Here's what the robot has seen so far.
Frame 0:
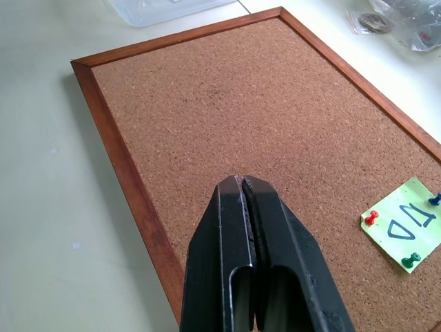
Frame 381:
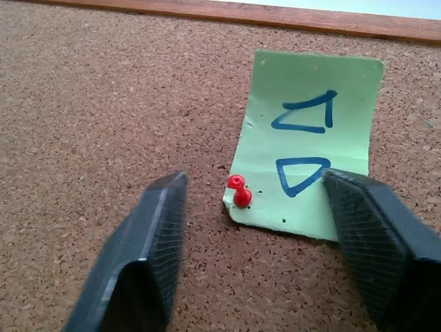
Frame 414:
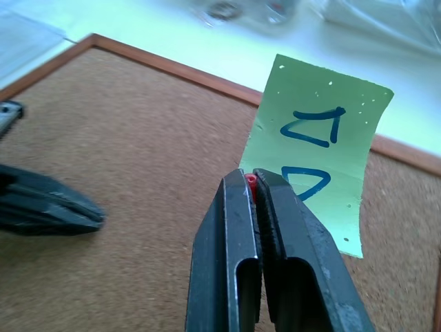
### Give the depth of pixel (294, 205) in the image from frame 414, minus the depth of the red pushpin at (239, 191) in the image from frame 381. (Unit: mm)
-25 mm

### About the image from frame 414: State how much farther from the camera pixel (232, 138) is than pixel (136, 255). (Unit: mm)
~55 mm

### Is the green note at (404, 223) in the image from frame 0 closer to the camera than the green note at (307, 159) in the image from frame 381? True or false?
false

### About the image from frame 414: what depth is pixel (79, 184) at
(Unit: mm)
~195 mm

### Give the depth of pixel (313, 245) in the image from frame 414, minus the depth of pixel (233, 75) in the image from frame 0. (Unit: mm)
-237 mm

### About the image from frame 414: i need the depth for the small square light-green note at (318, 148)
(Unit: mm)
~120 mm

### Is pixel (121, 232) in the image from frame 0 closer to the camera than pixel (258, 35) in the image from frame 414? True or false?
true

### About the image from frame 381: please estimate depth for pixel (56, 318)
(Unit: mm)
~86 mm

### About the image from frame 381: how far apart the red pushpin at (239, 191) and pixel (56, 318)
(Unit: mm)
~72 mm

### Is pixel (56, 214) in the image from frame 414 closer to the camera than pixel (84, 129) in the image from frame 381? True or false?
false

